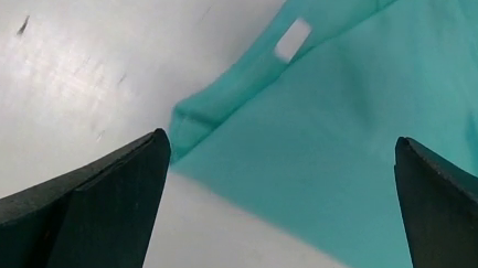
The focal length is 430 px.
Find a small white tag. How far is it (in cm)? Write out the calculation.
Pixel: (294, 39)
Edges: (278, 58), (305, 22)
Apparent size = √((305 − 278)² + (58 − 22)²) = 45 px
Physical size ≈ 3.0 cm
Distance = focal length × physical size / apparent size = 430 × 3.0 / 45 = 28.7 cm
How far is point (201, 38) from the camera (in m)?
0.279
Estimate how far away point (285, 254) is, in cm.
33.3
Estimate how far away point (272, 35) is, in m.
0.287
